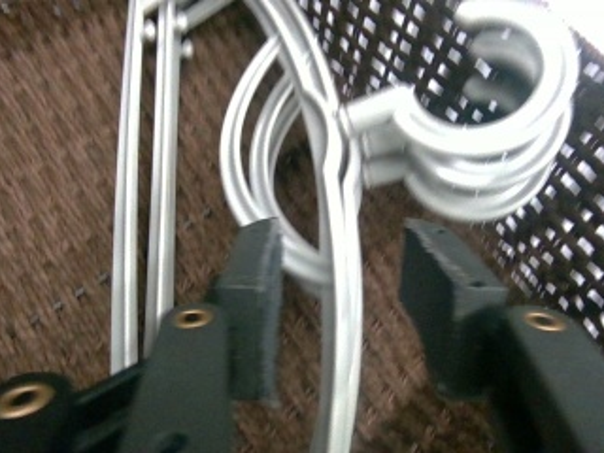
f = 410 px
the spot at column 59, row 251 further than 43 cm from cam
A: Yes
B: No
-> B
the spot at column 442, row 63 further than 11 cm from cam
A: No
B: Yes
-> B
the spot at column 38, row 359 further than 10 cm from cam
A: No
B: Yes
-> B
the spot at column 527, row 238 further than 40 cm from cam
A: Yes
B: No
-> B
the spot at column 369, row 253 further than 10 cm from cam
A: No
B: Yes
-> B
